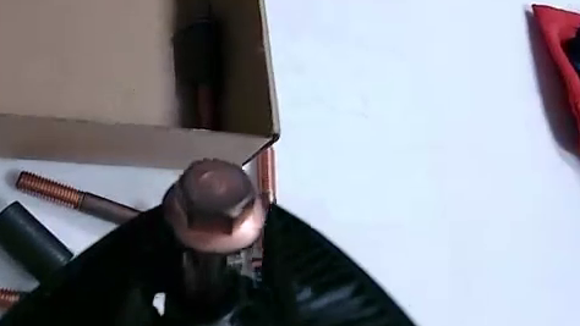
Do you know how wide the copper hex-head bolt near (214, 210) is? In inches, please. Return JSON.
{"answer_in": 0.7}
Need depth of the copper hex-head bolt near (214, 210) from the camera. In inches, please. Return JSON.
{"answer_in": 4.1}
